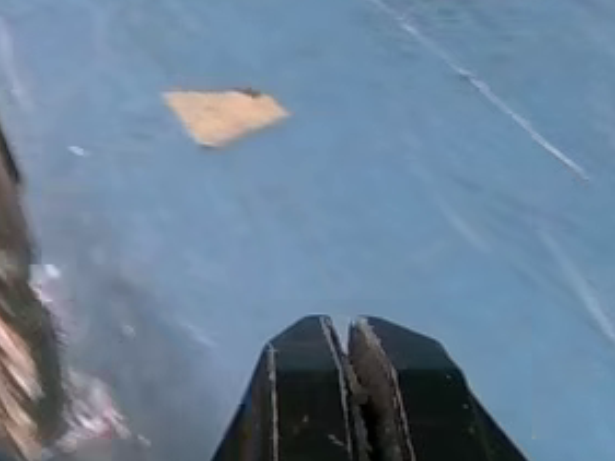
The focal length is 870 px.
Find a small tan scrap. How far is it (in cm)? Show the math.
Position in the image: (224, 116)
Opposite edges: (176, 119), (288, 116)
Size in pixels = √((288 − 176)² + (119 − 116)²) = 112 px
True size ≈ 3.0 cm
Depth = focal length × true size ÷ size in pixels = 870 × 3.0 ÷ 112 = 23.3 cm
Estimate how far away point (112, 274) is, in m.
0.21
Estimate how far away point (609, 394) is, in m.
0.17
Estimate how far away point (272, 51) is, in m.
0.25
